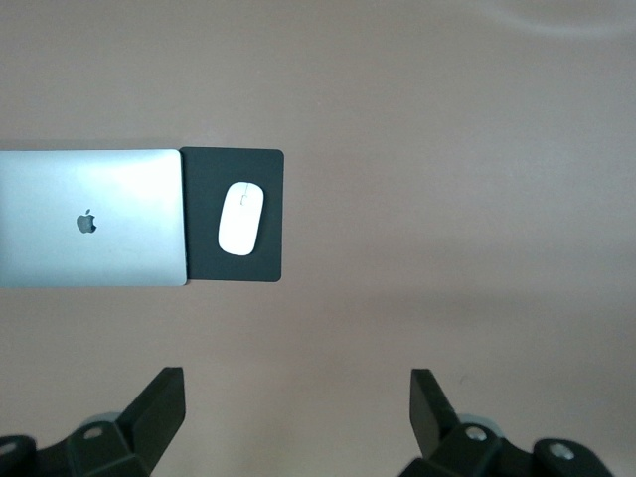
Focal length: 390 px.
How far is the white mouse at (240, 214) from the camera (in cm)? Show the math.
Real size ≈ 11.1 cm
Edges: (234, 253), (246, 183)
Size in the image = sqrt((246 - 234)^2 + (253 - 183)^2) = 71 px
Depth = focal length * real size / size in the image = 390 * 11.1 / 71 = 61.0 cm
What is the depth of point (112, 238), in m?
0.59
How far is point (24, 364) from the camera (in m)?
0.62
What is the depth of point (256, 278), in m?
0.62
